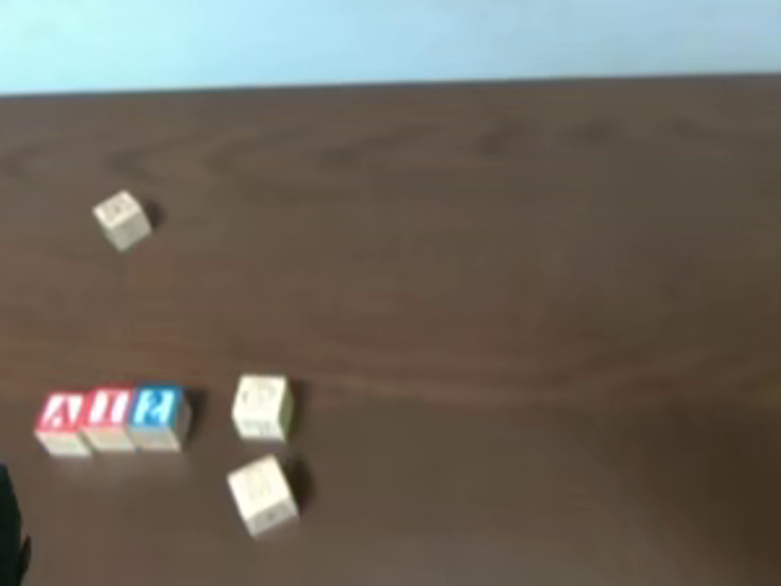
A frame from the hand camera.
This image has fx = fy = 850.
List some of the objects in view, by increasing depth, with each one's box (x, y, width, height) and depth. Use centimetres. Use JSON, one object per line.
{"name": "white wooden cube", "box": [229, 456, 70, 81], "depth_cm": 50.1}
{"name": "white wooden cube", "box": [232, 375, 62, 65], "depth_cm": 54.3}
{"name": "white wooden cube", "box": [94, 190, 57, 63], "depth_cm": 67.0}

